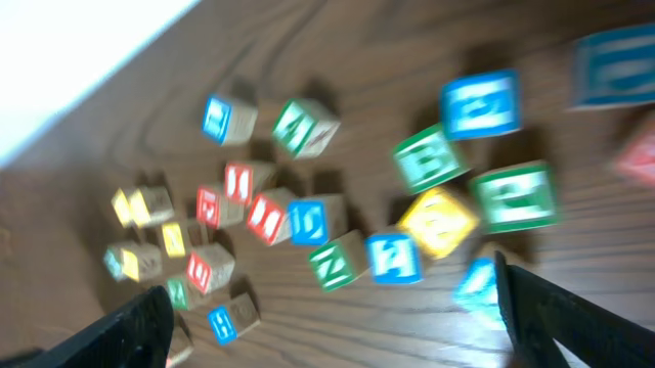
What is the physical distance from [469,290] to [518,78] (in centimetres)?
12.0

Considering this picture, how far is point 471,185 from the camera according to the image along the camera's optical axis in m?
0.197

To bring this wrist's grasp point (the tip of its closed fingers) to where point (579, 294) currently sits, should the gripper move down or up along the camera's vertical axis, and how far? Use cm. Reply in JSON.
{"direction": "down", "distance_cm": 2.6}

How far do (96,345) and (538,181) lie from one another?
0.580ft

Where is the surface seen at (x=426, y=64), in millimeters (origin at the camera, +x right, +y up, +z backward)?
(64, 74, -207)

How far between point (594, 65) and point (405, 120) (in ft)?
0.327

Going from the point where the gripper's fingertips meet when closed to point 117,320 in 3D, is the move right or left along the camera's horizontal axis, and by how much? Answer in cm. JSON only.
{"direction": "left", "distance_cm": 4.6}

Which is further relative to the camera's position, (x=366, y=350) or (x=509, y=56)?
(x=366, y=350)

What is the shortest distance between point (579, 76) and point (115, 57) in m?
0.447

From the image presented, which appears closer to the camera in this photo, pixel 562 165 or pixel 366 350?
pixel 562 165

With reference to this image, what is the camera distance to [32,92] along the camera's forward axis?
444mm

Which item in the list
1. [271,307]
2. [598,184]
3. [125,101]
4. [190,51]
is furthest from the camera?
[125,101]

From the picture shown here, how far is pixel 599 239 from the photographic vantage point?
6.71 inches

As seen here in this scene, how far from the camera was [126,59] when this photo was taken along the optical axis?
391 mm

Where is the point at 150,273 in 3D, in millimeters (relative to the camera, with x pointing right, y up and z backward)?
(-203, -107, -387)

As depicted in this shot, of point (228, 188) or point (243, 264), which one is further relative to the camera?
point (243, 264)

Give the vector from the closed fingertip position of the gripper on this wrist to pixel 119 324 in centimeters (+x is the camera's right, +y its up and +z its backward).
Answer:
(-4.5, 0.3, 2.2)

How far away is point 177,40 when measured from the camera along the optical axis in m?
0.335

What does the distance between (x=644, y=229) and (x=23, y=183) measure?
2.886 feet

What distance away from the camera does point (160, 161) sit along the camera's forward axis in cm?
37.5

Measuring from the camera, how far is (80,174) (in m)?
0.493

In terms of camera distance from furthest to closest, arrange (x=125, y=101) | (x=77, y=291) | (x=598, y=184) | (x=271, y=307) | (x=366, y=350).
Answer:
1. (x=77, y=291)
2. (x=125, y=101)
3. (x=271, y=307)
4. (x=366, y=350)
5. (x=598, y=184)

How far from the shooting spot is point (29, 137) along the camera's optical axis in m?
0.592

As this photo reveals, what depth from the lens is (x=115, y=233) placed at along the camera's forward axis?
0.454 m

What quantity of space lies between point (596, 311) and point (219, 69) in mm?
313

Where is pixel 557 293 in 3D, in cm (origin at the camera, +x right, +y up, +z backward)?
(5.2, -2.5, -7.3)

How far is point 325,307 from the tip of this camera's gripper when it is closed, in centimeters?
18.9
